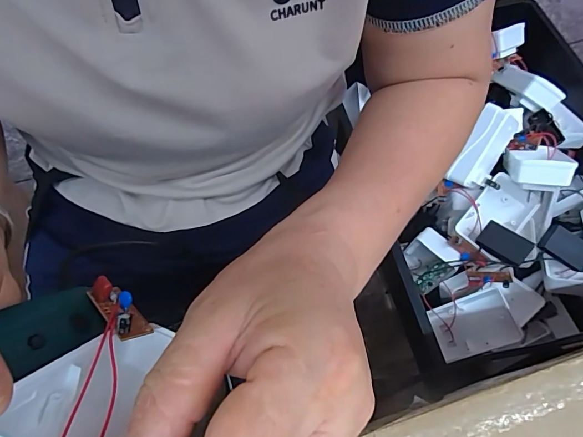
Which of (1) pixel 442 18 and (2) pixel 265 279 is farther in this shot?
(1) pixel 442 18

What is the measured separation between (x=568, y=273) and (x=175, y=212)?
1.382 ft

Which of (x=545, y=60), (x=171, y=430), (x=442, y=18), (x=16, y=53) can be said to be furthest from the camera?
(x=545, y=60)

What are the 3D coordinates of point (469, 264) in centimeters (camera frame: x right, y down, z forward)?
(19.7, 5.1, 43.4)

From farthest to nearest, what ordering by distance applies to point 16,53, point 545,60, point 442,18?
point 545,60 > point 442,18 > point 16,53

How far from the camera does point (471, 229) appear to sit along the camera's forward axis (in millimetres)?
444

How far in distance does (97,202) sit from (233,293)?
24.4 centimetres

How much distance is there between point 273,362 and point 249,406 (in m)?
0.012

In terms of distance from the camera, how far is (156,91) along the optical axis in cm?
21.7

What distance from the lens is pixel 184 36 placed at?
20.1cm

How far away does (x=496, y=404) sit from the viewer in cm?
20.5

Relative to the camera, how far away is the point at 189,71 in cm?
21.2

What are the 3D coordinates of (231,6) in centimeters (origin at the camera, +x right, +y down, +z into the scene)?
(-2.9, -10.4, 19.3)

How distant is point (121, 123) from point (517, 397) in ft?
0.870

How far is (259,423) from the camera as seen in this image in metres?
0.100

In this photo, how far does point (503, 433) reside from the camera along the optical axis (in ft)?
0.656

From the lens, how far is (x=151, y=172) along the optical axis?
0.287m

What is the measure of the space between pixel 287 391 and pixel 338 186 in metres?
0.110

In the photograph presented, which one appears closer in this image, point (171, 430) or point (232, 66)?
point (171, 430)

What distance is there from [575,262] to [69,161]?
49.5 cm

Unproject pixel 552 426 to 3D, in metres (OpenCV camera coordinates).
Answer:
(0.134, 0.107, 0.202)

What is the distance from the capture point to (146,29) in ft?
0.659

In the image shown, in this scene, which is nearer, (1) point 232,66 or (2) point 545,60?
(1) point 232,66
